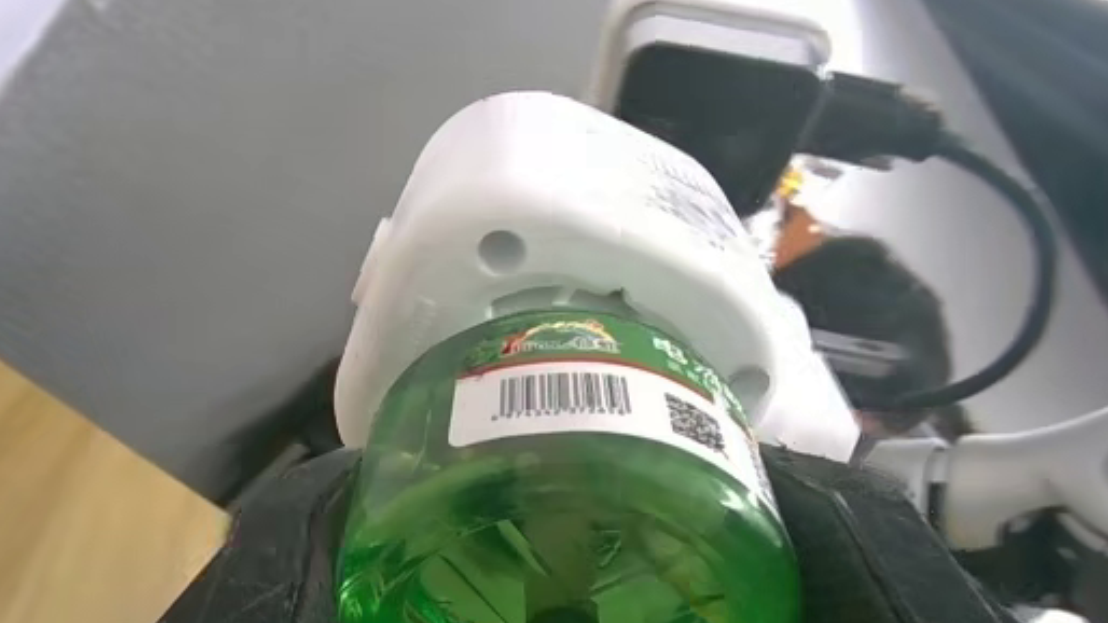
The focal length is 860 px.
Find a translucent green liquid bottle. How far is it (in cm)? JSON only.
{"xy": [572, 580], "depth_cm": 7.7}
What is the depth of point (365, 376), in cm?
11.6
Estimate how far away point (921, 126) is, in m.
0.184
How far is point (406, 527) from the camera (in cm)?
7.3
